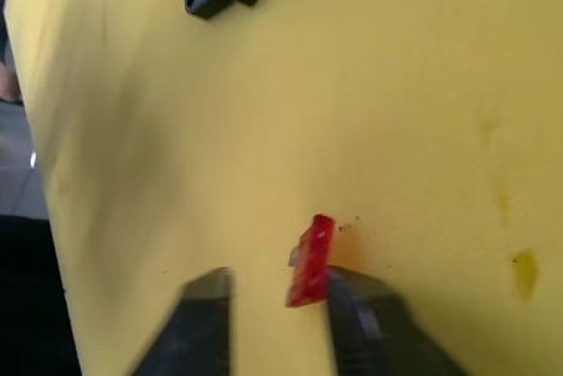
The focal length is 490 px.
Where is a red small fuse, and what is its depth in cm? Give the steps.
Location: (310, 279)
Opposite edges: (305, 304), (322, 215)
Size in pixels = √((322 − 305)² + (304 − 215)²) = 91 px
Real size ≈ 1.9 cm
Distance from the camera = focal length × real size ÷ size in pixels = 490 × 1.9 ÷ 91 = 10.2 cm
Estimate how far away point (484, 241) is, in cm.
7.6
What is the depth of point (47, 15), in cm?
33.3
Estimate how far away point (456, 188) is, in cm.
8.1
